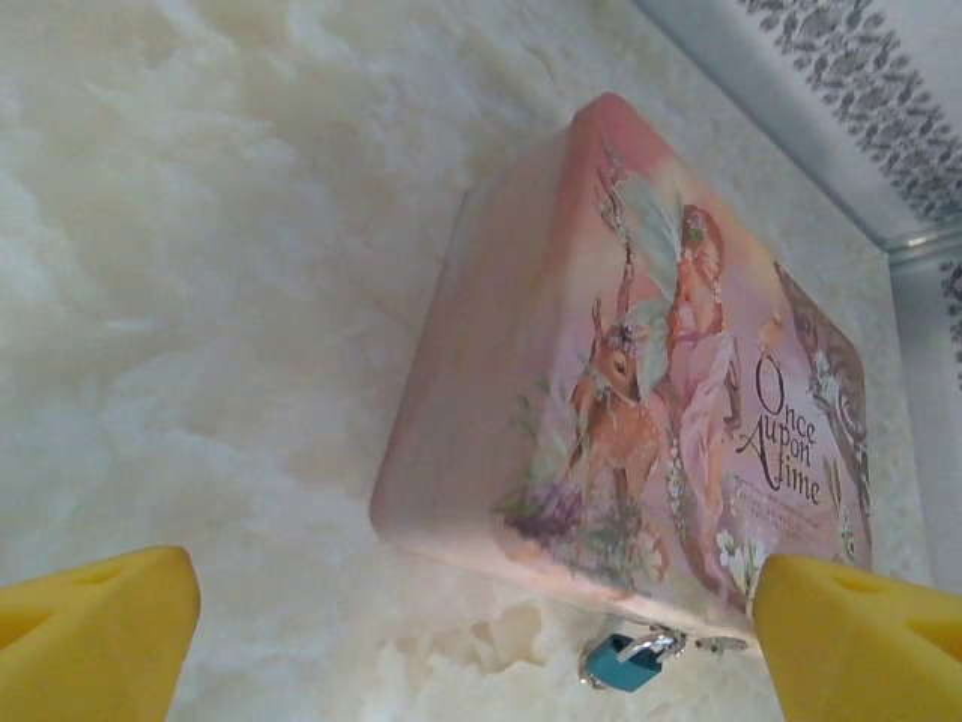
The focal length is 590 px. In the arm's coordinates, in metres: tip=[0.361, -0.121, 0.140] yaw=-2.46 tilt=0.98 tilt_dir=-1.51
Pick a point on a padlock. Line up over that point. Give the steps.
Padlock: at (624, 662)
Spot straight below the gripper: (213, 559)
Gap right in the image ≈ 0.165 m
Gap up in the image ≈ -0.043 m
Image right, in the arm's axes = (cos(yaw), sin(yaw)) = (cos(-2.46), sin(-2.46)) = (-0.777, -0.630)
Image up, in the arm's axes = (-sin(yaw), cos(yaw)) = (0.630, -0.777)
Move = gap right · image right + gap up · image up = 0.165 · (-0.777, -0.630) + (-0.043) · (0.630, -0.777) = (-0.155, -0.071) m
New position = tip + move = (0.361, -0.121) + (-0.155, -0.071) = (0.206, -0.192) m
Distance to move = √((-0.155)² + (-0.071)²) = 0.170 m
Lined up before the move (within 0.02 m)? 0.170 ≥ 0.02, so no
